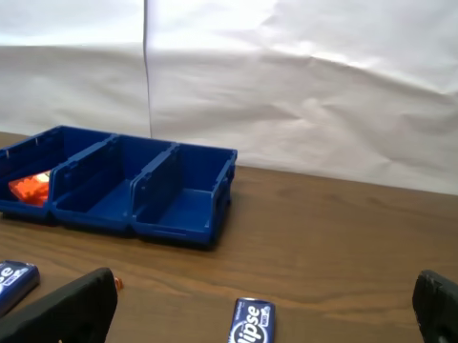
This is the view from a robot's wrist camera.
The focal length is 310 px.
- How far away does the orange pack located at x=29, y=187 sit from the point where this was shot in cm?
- About 40.3 centimetres.
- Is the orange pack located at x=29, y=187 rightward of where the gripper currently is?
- No.
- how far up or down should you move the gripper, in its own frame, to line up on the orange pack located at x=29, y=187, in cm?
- Down by 13.2 centimetres.
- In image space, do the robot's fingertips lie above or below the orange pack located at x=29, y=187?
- Below.
